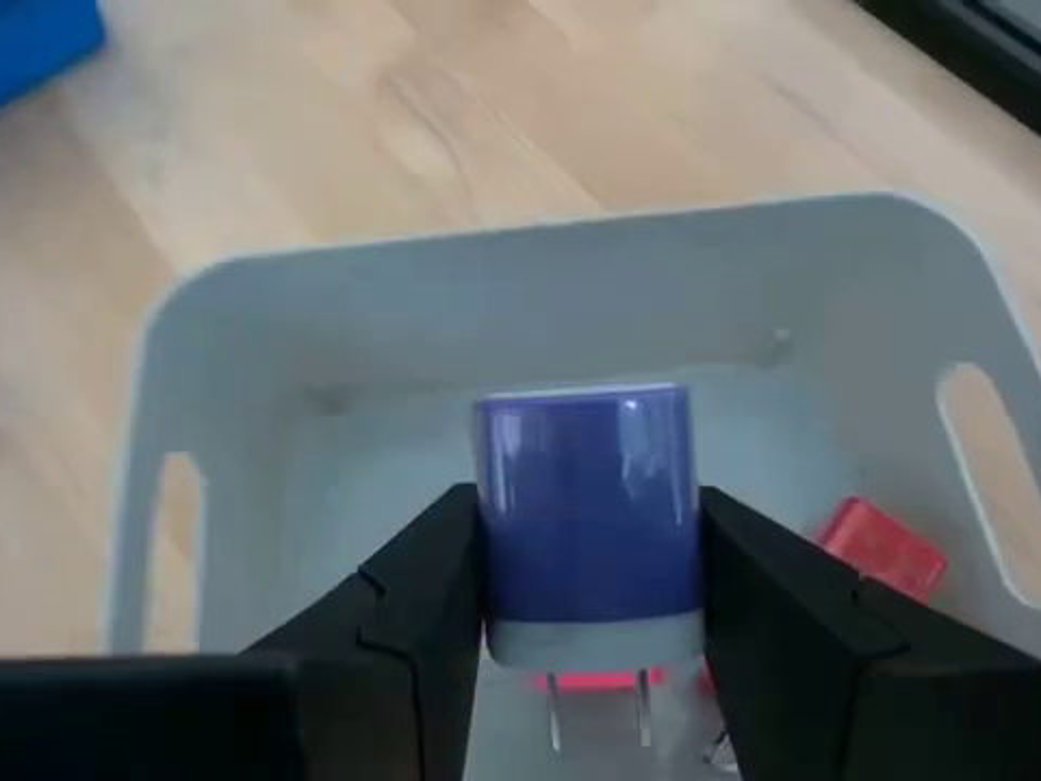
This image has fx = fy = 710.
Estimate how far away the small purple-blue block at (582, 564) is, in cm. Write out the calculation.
Actual size ≈ 2.6 cm
Edge pixels: (487, 570), (699, 558)
Size in the image = √((699 − 487)² + (570 − 558)²) = 212 px
Depth = focal length × actual size ÷ size in the image = 710 × 2.6 ÷ 212 = 8.7 cm
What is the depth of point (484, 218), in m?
0.27
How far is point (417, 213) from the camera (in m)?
0.27
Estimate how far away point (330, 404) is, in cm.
22.7
